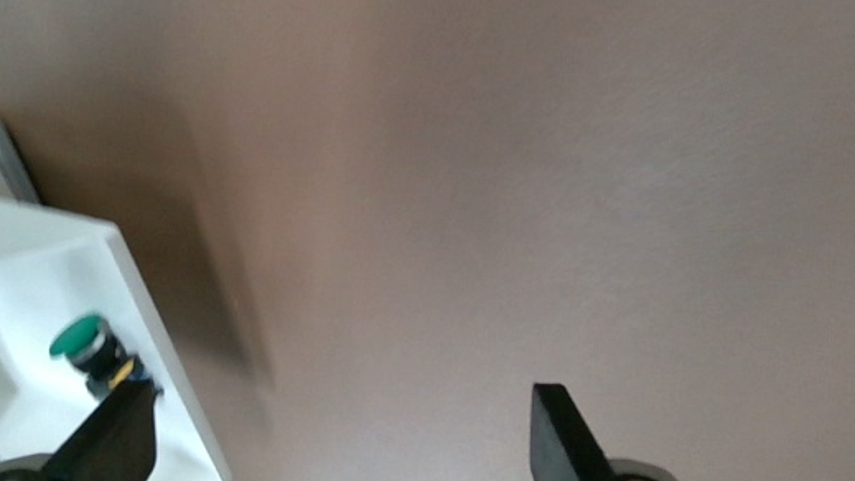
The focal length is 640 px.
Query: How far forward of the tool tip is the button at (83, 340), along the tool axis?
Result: 0.269 m.
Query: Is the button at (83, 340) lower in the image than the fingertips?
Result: No.
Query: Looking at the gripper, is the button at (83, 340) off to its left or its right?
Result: Left.
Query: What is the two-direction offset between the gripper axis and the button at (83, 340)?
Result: Left 0.197 m, down 0.075 m.
